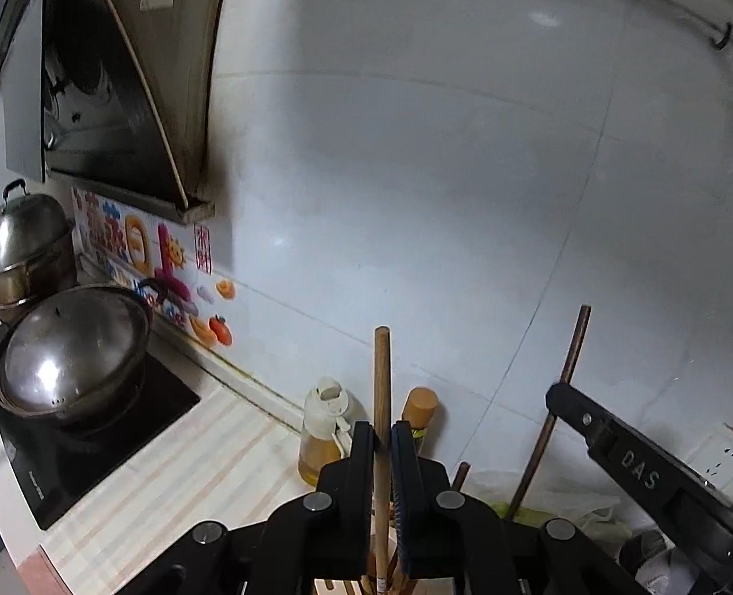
Depth of the oil bottle at pixel [325, 432] from the viewer? The distance from the camera to the oil bottle at pixel [325, 432] comes out to 0.411 meters.
From this vantage point, how far off is the brown-capped bottle at pixel [421, 409]? The depth of the brown-capped bottle at pixel [421, 409] is 0.342 meters.
In this image, which is closer: the spot at [118, 403] or the spot at [529, 49]? Between the spot at [118, 403] and the spot at [529, 49], the lens is nearest to the spot at [529, 49].
Who's farther from the camera here, the spot at [533, 517] or the black cooktop at pixel [87, 455]? Of the spot at [533, 517] and the black cooktop at pixel [87, 455], the more distant from the viewpoint is the black cooktop at pixel [87, 455].
I'd like the distance from the camera to the spot at [78, 366]. The spot at [78, 366] lies at roughly 0.397 meters from the camera.
I'm trying to figure out if the spot at [609, 350] or the spot at [295, 314] is closer to the camera. Which? Between the spot at [609, 350] and the spot at [295, 314], the lens is nearest to the spot at [609, 350].
Between the oil bottle at pixel [325, 432] and the brown-capped bottle at pixel [421, 409], what's the distance? The distance of the oil bottle at pixel [325, 432] from the brown-capped bottle at pixel [421, 409] is about 0.137 meters.
